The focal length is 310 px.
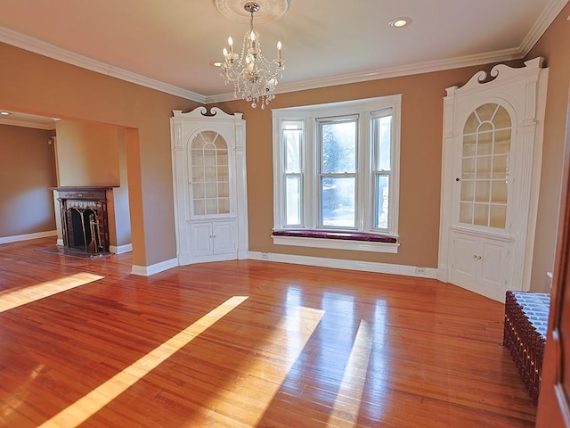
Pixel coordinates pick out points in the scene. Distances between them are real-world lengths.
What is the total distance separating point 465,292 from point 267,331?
254 cm

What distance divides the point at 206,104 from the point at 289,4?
3.26 metres

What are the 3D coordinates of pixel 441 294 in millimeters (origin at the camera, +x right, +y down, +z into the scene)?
(1878, 968, 3717)

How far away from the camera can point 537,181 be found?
3123 millimetres

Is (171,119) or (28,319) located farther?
(171,119)

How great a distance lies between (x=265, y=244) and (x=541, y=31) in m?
4.33

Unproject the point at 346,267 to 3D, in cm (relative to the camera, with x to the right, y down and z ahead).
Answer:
(95, 84, 482)

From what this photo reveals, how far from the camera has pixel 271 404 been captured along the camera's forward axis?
6.40 ft

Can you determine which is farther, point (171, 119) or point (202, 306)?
point (171, 119)

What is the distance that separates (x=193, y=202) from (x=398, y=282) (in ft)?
11.2

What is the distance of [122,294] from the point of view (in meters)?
3.87

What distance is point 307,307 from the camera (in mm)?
3410

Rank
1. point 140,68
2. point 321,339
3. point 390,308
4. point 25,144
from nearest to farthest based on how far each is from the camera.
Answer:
point 321,339
point 390,308
point 140,68
point 25,144

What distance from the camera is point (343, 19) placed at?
113 inches

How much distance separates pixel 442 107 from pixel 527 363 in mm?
3100

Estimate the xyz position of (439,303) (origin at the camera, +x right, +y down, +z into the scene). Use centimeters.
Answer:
(172, 100, 345)

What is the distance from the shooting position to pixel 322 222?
205 inches

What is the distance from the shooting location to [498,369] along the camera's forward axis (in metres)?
2.25

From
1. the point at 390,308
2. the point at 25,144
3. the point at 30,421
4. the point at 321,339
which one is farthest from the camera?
the point at 25,144

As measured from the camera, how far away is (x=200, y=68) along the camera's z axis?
402 centimetres

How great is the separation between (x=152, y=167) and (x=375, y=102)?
135 inches

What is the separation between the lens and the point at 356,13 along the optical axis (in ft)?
9.10

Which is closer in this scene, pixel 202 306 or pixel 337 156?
pixel 202 306
